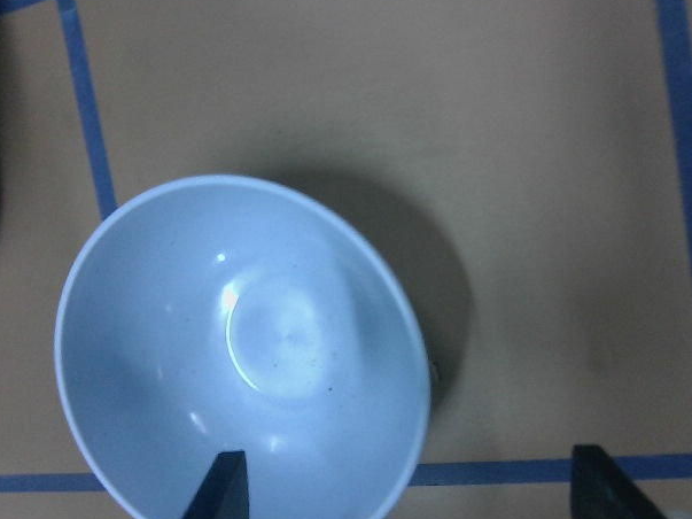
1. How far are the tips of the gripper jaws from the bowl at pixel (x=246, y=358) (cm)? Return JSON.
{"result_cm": 9.3}
